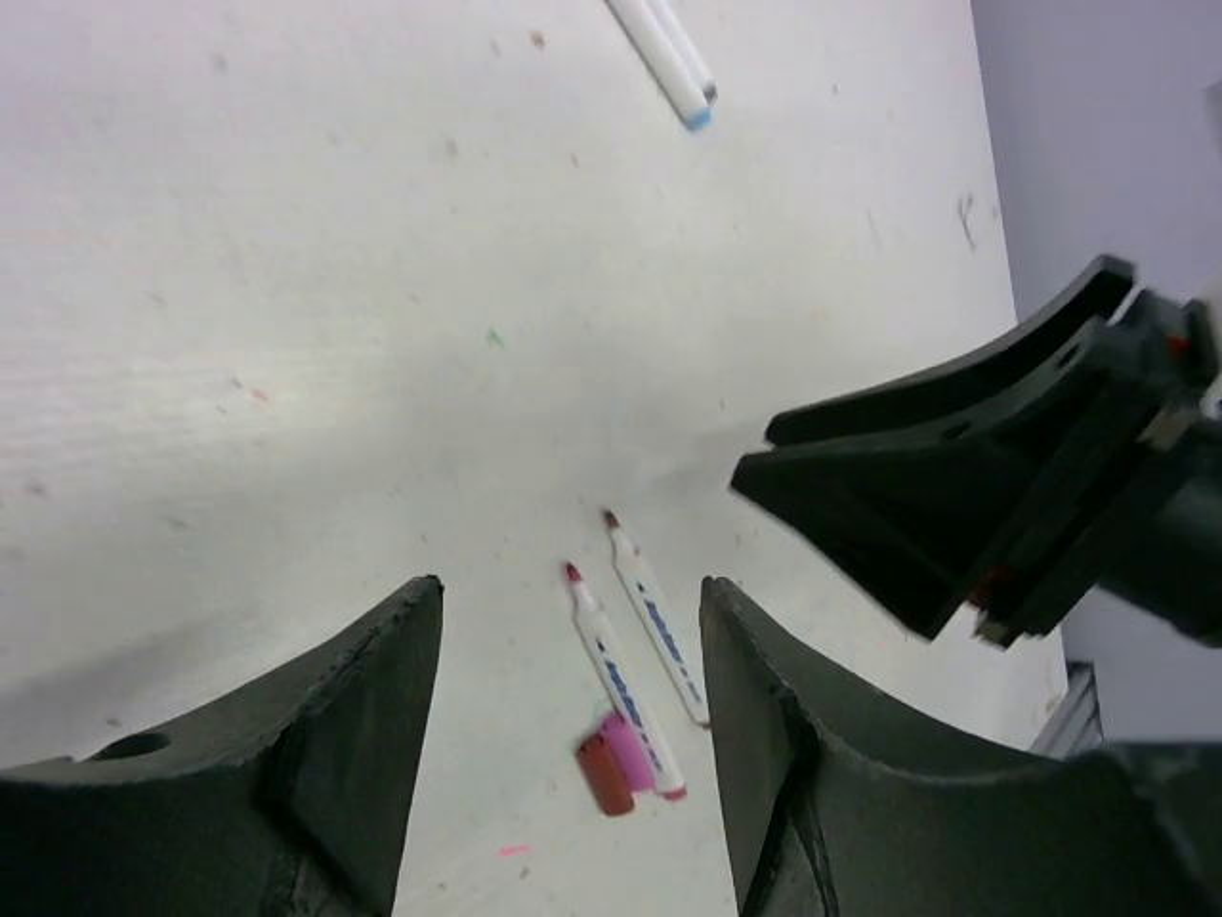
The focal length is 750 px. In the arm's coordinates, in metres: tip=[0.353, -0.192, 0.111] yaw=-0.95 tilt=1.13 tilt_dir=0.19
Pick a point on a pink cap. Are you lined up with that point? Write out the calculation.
Pink cap: at (621, 736)
Spot straight below the gripper: (359, 575)
Error right in the image ≈ 0.104 m
Error up in the image ≈ -0.062 m
Image right, in the arm's axes = (cos(yaw), sin(yaw)) = (cos(-0.95), sin(-0.95)) = (0.582, -0.813)
Image up, in the arm's axes = (-sin(yaw), cos(yaw)) = (0.813, 0.582)
Move = error right * image right + error up * image up = 0.104 * (0.582, -0.813) + (-0.062) * (0.813, 0.582) = (0.010, -0.121) m
Goal = tip + move = (0.353, -0.192) + (0.010, -0.121) = (0.363, -0.313) m
Length of the move = sqrt(0.010^2 + (-0.121)^2) = 0.121 m
Lined up (within 0.02 m)? 0.121 >= 0.02, so no
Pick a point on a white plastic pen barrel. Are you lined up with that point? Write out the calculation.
White plastic pen barrel: at (652, 48)
Spot straight below the gripper: (359, 575)
Error right in the image ≈ 0.121 m
Error up in the image ≈ 0.232 m
Image right, in the arm's axes = (cos(yaw), sin(yaw)) = (cos(-0.95), sin(-0.95)) = (0.582, -0.813)
Image up, in the arm's axes = (-sin(yaw), cos(yaw)) = (0.813, 0.582)
Move = error right * image right + error up * image up = 0.121 * (0.582, -0.813) + 0.232 * (0.813, 0.582) = (0.259, 0.037) m
Goal = tip + move = (0.353, -0.192) + (0.259, 0.037) = (0.612, -0.155) m
Length of the move = sqrt(0.259^2 + 0.037^2) = 0.262 m
Lined up (within 0.02 m)? 0.262 >= 0.02, so no
